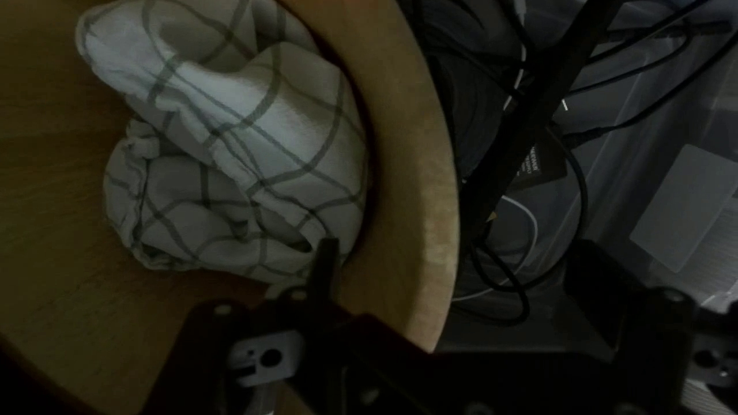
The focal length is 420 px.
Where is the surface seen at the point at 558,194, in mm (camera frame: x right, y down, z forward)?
(186, -15, 422)

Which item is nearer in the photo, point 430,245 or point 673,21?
point 430,245

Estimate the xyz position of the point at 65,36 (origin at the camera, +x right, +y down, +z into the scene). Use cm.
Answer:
(-17.7, -10.0, 24.5)

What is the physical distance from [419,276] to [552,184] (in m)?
0.299

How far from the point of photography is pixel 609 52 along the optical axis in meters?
0.366

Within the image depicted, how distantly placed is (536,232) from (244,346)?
0.386 m

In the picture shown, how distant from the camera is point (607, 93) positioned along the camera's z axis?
38.8 centimetres

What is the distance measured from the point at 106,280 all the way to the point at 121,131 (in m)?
0.106

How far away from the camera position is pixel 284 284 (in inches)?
11.12

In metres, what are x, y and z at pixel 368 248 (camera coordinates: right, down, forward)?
(-0.002, 0.024, 0.253)

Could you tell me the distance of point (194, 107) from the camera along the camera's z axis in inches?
8.54

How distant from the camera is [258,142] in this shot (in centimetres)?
21.4

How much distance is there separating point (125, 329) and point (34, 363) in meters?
0.050

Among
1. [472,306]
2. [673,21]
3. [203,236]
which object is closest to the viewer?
[203,236]

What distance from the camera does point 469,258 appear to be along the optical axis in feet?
1.397

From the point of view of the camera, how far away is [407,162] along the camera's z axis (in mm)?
161

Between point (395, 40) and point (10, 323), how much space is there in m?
0.286

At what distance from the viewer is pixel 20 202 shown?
0.270 m

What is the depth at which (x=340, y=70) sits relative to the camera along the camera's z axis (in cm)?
23.0

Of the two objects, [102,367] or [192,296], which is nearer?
[102,367]

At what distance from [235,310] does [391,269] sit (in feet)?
0.354

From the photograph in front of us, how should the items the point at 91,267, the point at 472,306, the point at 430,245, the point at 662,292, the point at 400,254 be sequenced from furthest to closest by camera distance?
the point at 472,306 → the point at 91,267 → the point at 400,254 → the point at 430,245 → the point at 662,292
